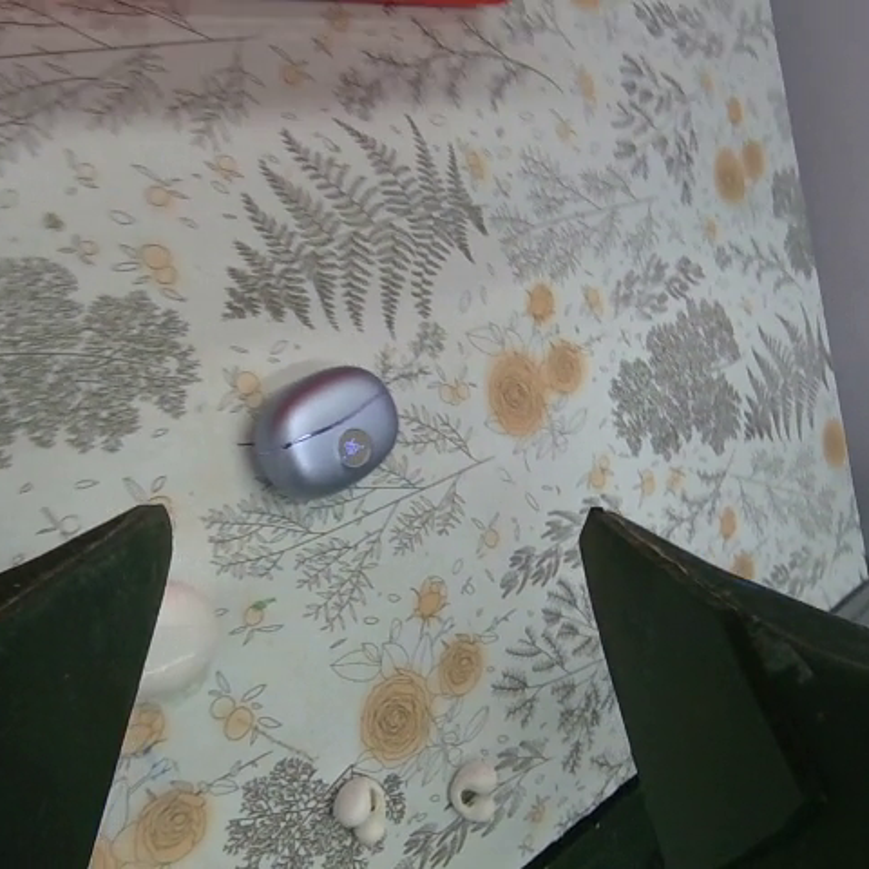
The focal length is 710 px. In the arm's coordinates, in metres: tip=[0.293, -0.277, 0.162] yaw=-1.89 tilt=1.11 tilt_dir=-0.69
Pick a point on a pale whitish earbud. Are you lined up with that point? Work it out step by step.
Pale whitish earbud: at (357, 806)
Where the gripper would land if it went straight down: (150, 523)
Gap right in the image ≈ 0.088 m
Gap up in the image ≈ -0.117 m
Image right, in the arm's axes = (cos(yaw), sin(yaw)) = (cos(-1.89), sin(-1.89)) = (-0.314, -0.949)
Image up, in the arm's axes = (-sin(yaw), cos(yaw)) = (0.949, -0.314)
Move = gap right * image right + gap up * image up = 0.088 * (-0.314, -0.949) + (-0.117) * (0.949, -0.314) = (-0.139, -0.047) m
Goal = tip + move = (0.293, -0.277) + (-0.139, -0.047) = (0.154, -0.324) m
Distance to move = sqrt((-0.139)^2 + (-0.047)^2) = 0.147 m
Lined up (within 0.02 m)? 0.147 >= 0.02, so no
